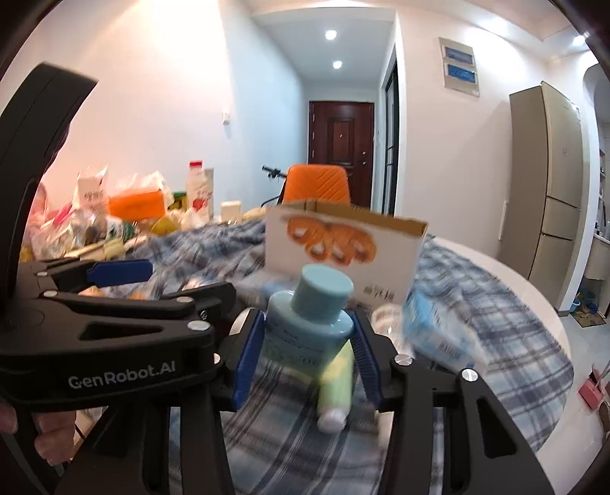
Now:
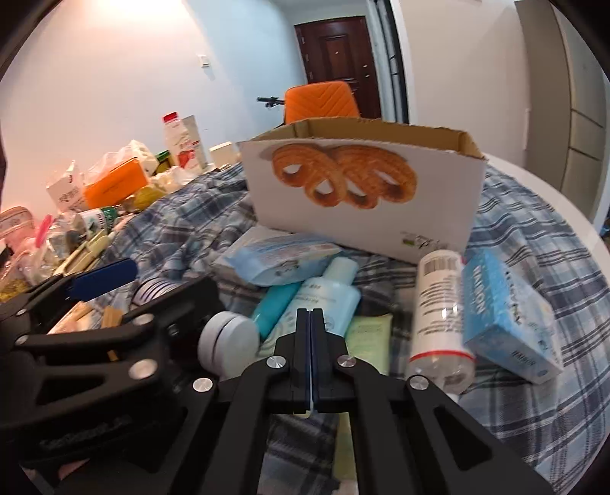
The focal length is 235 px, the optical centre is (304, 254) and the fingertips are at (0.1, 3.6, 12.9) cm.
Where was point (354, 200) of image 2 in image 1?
[336, 258]
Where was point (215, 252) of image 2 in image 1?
[230, 280]
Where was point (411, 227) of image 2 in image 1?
[370, 280]
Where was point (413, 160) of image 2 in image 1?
[376, 237]
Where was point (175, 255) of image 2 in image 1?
[197, 274]
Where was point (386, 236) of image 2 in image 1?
[354, 286]
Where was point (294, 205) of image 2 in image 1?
[296, 256]
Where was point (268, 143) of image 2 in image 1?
[286, 211]
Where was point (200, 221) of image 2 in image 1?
[214, 258]
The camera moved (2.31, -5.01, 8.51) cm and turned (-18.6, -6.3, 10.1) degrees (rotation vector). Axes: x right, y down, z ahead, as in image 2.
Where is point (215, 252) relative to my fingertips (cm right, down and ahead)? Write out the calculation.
Same point in image 1: (230, 280)
Lens distortion: small
Corrected for the turn = (230, 280) rotated by (18.6, 6.3, -10.1) degrees = (256, 214)
Disparity in x = 256 - 215 = 41 px
Pixels from centre = 256 - 304 = -48 px
Depth = (focal length * move right - pixels from centre * move ahead) / disparity = (235 * 2.31 - (-48) * 8.51) / 41 = (542.85 - (-408.48)) / 41 = 951.33 / 41 = 23.2 cm
Right of the camera ~ -9.2 cm
Down from the camera ~ -0.2 cm
Offset = (right, down, depth) - fingertips = (-9.2, -0.2, 23.2) - (0.1, 3.6, 12.9) = (-9.3, -3.8, 10.3) cm
Is that point where the fingertips would close? no
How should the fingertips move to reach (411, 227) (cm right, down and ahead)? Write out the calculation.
Same point in image 1: (370, 280)
Lens distortion: too large to triangulate
Depth by eye ~ 16.1 cm
Right of the camera ~ 8.0 cm
Down from the camera ~ -2.0 cm
Offset = (right, down, depth) - fingertips = (8.0, -2.0, 16.1) - (0.1, 3.6, 12.9) = (7.9, -5.6, 3.2) cm
Is that point where the fingertips would close? no
